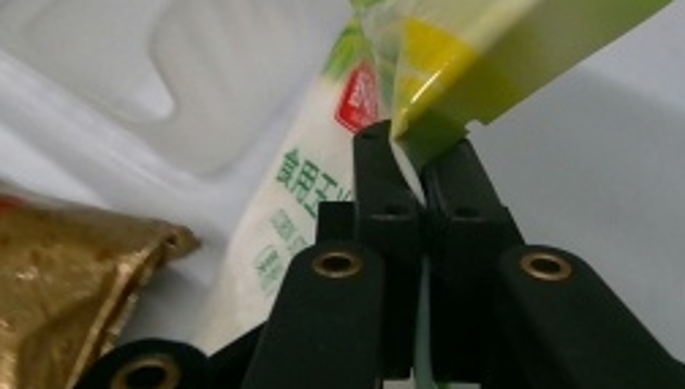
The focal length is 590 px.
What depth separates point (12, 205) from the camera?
9.27 inches

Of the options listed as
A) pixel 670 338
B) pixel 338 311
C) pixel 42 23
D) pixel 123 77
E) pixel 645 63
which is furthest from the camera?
pixel 42 23

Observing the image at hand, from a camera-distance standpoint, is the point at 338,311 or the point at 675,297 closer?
the point at 338,311

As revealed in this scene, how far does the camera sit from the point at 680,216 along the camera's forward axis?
0.207 metres

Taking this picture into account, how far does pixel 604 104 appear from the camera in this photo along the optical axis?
0.765 feet

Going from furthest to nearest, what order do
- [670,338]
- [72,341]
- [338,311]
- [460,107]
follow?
1. [72,341]
2. [670,338]
3. [460,107]
4. [338,311]

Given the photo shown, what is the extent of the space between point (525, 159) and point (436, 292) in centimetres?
16.2

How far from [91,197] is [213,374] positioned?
23.3 centimetres

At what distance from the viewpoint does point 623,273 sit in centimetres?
20.4

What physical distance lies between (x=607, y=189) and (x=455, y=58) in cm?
14.9

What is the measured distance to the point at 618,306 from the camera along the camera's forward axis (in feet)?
0.213

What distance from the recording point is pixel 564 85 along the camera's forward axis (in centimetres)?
24.1

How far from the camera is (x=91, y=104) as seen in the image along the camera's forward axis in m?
0.298

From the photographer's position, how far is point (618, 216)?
0.213m

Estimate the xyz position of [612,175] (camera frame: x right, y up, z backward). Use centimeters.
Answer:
(10.2, 0.7, -22.0)

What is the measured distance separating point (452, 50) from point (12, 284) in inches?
7.70

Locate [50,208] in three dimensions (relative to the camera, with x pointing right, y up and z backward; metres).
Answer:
(-0.114, -0.005, -0.235)

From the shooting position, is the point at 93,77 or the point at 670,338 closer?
the point at 670,338

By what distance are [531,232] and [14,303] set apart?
0.622 ft

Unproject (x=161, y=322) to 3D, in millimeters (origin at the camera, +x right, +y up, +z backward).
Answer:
(-70, -49, -236)

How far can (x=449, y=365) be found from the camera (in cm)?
8.4

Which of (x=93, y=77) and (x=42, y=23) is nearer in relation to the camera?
(x=93, y=77)

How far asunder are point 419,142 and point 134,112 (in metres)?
0.222
